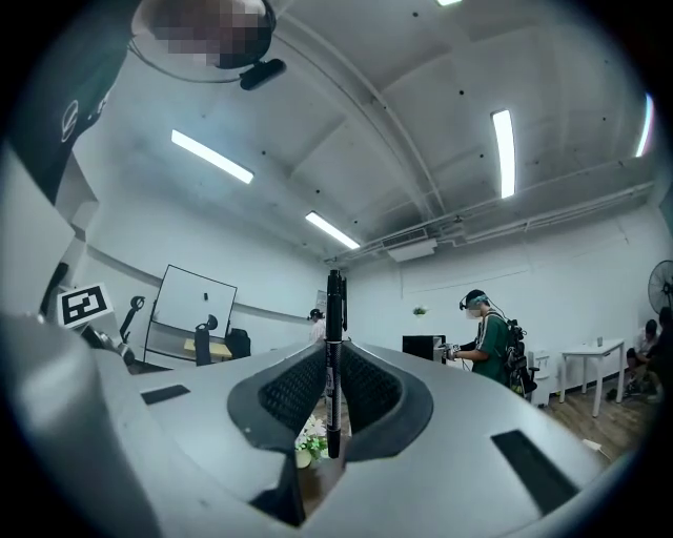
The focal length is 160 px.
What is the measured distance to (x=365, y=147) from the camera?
6.445 ft

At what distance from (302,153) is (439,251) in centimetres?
326.7

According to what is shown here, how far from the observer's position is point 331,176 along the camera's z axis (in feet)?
8.02

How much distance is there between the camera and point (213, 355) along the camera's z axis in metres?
1.57

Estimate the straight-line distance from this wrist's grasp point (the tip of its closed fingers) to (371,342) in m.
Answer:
3.92

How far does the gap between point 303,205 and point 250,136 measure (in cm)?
155.0

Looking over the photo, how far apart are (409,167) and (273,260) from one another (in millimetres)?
3200

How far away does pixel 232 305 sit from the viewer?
2510 mm

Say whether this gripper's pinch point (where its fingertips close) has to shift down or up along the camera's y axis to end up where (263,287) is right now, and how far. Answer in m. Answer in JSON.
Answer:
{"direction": "down", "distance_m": 0.406}

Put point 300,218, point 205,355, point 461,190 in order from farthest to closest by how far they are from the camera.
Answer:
point 300,218
point 461,190
point 205,355

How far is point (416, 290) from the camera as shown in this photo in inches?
126.15

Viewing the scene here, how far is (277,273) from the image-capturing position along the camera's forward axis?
11.259ft

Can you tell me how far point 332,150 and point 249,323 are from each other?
335.7cm

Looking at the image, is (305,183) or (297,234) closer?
(305,183)

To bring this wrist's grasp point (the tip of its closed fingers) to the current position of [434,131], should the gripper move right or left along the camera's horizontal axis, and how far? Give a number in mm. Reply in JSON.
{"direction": "right", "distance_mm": 1385}

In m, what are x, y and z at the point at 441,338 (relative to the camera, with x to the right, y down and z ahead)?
(1.251, 0.871, 1.583)

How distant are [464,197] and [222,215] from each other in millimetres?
4816

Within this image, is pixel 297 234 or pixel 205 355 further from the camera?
pixel 297 234

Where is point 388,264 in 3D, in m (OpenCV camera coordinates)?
(1.369, -0.033, 3.984)

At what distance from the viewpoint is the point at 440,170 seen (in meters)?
2.10

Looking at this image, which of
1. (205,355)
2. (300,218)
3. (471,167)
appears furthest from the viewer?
(300,218)

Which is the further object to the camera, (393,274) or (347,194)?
(393,274)

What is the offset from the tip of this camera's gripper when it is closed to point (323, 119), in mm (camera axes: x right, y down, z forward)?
(-151, -1960, 1525)

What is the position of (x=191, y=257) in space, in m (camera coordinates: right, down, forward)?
(-2.569, -0.136, 2.273)

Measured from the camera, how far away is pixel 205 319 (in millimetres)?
2119

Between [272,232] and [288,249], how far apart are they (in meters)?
0.55

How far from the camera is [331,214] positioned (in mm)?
3250
